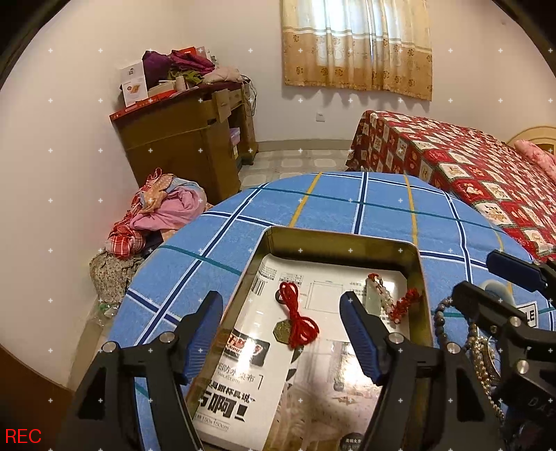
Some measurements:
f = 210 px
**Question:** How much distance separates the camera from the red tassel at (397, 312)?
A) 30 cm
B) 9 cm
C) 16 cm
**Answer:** C

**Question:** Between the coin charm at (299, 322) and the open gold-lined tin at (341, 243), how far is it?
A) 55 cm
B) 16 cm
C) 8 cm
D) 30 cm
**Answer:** C

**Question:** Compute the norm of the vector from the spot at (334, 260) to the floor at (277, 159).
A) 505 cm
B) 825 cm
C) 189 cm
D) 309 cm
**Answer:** C

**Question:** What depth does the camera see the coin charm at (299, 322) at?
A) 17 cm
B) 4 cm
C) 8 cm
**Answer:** A

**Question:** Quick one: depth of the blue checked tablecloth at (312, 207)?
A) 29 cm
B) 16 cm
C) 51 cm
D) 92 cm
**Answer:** A

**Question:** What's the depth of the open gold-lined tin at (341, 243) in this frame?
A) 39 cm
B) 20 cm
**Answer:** B

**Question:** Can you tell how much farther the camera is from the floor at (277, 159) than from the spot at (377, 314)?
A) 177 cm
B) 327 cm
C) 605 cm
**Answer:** A

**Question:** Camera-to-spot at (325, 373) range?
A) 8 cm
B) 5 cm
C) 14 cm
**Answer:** C

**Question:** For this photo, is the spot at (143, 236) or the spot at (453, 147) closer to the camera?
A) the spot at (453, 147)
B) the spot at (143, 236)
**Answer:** A

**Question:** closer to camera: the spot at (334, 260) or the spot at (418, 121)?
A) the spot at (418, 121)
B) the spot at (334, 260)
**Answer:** B

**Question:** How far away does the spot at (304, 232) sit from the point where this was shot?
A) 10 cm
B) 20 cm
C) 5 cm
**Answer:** B

